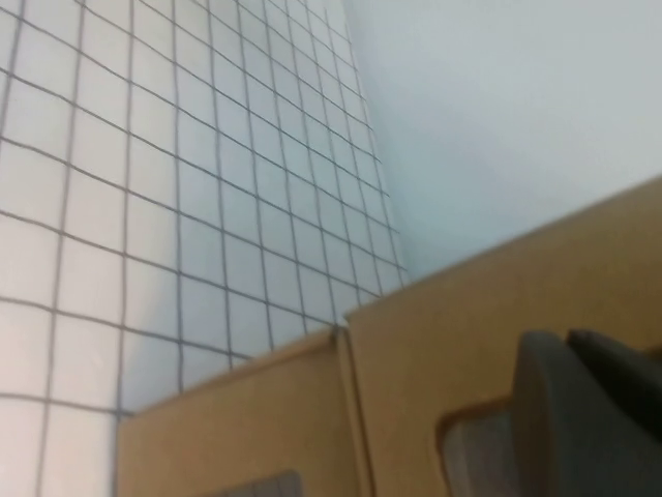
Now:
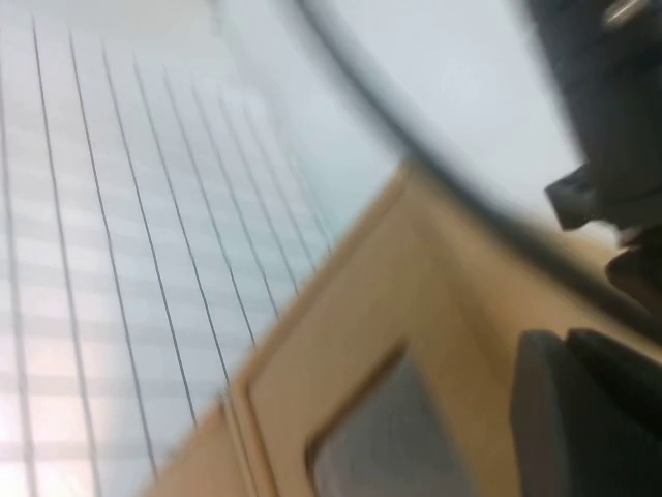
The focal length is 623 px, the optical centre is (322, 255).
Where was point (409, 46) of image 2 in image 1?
out of view
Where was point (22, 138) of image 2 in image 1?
out of view
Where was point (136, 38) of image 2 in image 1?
out of view
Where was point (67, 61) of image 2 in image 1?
out of view
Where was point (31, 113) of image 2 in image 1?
out of view
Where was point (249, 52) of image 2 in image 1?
out of view
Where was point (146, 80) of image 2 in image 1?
out of view
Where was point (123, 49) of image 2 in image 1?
out of view
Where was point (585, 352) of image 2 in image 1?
on the gripper
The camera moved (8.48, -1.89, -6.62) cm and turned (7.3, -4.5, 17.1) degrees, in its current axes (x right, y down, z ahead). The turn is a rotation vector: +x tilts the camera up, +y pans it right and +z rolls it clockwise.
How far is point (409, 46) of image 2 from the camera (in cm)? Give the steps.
Same point in image 1: out of view, so can't triangulate
Estimated depth ≈ 72.6 cm
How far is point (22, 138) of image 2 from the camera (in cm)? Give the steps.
Same point in image 1: out of view, so can't triangulate
Estimated depth ≈ 58.1 cm
